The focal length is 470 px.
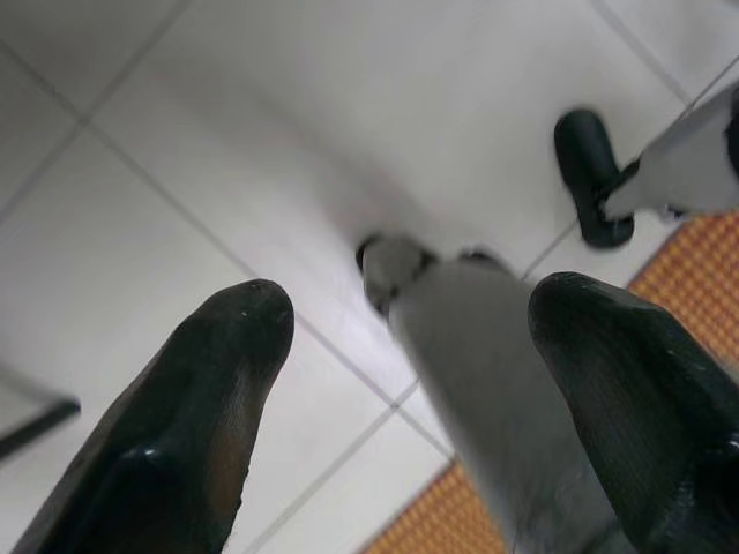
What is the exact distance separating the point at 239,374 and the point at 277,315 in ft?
0.075

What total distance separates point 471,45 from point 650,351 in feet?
1.940

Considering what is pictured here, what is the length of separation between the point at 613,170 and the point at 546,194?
0.267 ft

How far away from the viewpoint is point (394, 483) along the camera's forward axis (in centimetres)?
67.2

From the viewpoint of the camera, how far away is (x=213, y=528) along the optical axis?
0.214ft

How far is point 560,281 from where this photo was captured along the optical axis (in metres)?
0.099

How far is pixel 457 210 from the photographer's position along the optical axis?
0.597 metres

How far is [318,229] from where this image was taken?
589 mm

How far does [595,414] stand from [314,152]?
0.537 meters

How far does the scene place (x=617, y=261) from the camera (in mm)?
635

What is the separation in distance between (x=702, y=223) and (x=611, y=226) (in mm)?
164

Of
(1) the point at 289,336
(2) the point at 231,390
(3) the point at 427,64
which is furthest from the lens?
(3) the point at 427,64

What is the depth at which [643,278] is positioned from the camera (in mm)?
648

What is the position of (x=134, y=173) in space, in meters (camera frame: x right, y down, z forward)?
(-0.291, -0.125, 0.572)

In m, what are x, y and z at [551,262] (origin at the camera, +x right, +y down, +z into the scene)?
(0.237, -0.018, 0.627)

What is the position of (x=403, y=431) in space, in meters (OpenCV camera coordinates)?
(0.042, 0.219, 0.665)

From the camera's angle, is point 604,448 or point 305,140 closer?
point 604,448

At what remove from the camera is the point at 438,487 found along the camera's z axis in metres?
0.697

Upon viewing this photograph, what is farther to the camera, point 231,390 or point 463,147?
point 463,147

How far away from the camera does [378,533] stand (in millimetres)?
698

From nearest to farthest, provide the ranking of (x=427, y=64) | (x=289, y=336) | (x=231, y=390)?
(x=231, y=390) → (x=289, y=336) → (x=427, y=64)
